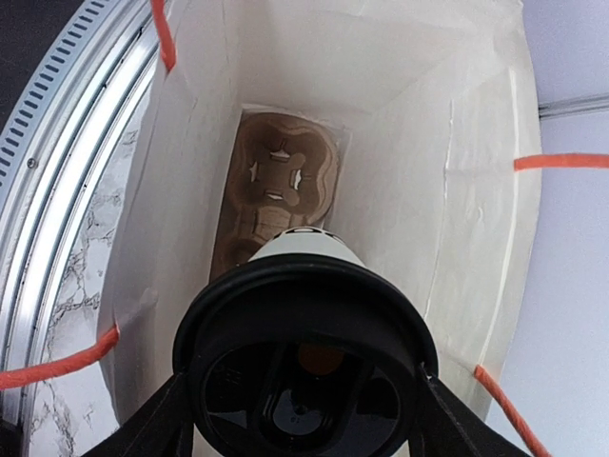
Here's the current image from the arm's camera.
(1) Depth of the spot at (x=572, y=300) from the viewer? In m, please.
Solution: It's 0.466 meters away.
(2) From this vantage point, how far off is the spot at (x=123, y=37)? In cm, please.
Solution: The depth is 27.5 centimeters.
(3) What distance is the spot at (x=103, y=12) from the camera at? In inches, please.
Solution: It's about 10.3 inches away.
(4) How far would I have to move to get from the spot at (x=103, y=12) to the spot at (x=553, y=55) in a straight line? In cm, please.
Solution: Roughly 80.9 centimeters.
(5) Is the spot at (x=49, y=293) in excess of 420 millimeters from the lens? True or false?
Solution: False
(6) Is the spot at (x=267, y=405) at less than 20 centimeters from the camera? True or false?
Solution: True
